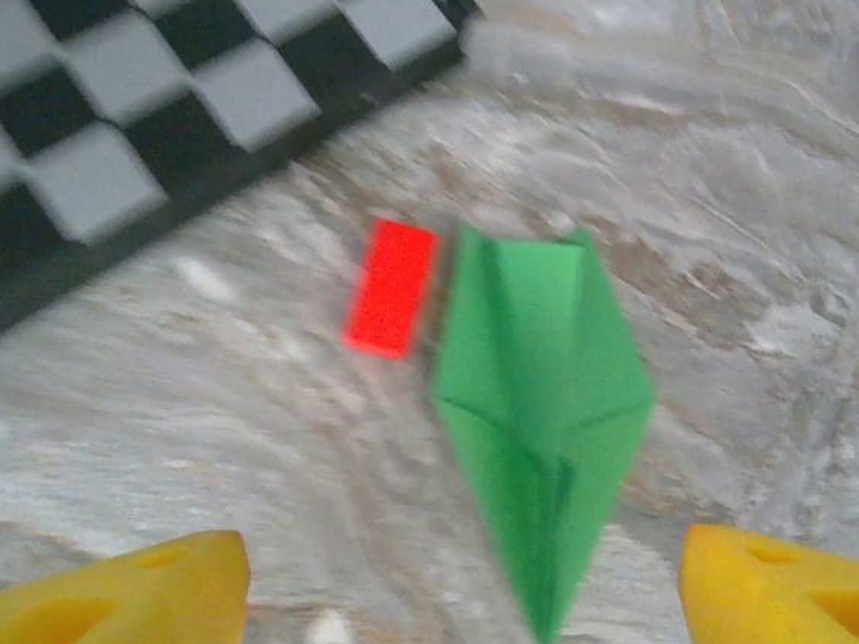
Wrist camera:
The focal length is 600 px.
lateral and vertical gripper move to the checkered board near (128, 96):
15 centimetres left; 5 centimetres up.
required lateral move for the small red block:
Left.
the thin bright green paper sheet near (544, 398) side-to-side offset from the gripper axis:
4 centimetres right.
forward reach from the jaw tips to the thin bright green paper sheet:
17 centimetres.
the checkered board distance along gripper axis:
21 centimetres.
